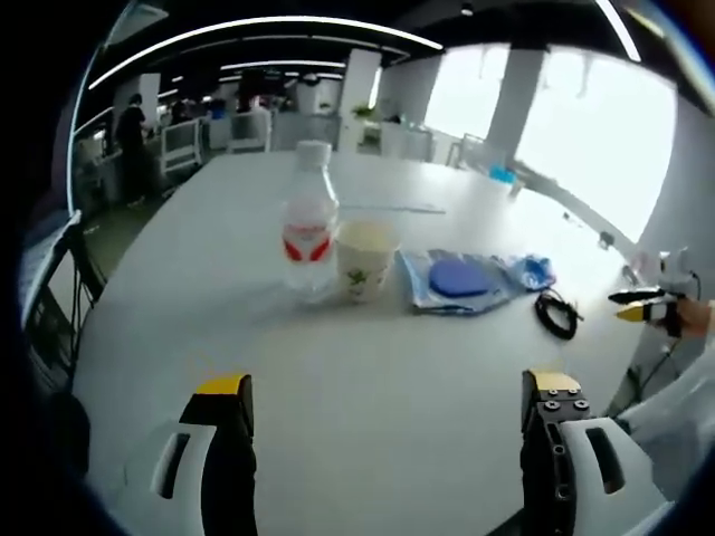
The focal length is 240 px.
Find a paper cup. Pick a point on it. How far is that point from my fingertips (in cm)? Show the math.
Where the fingertips would meet: at (376, 366), depth ~ 12.4 cm
Paper cup: at (364, 259), depth ~ 24.0 cm
Ahead = object depth - fingertip depth = 24.0 - 12.4 = 11.6 cm
Right of the fingertips ~ -1.4 cm
Down from the fingertips ~ -6.6 cm
Distance = sqrt(ahead**2 + right**2 + down**2) = sqrt(11.6**2 + (-1.4)**2 + (-6.6)**2) = 13.4 cm
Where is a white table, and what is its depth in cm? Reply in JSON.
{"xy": [369, 369], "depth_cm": 22.2}
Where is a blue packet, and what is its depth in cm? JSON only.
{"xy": [534, 269], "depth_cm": 42.6}
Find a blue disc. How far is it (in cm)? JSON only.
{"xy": [460, 279], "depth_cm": 34.8}
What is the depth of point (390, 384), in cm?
21.3
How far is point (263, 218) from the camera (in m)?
0.403
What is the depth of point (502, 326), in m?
0.302
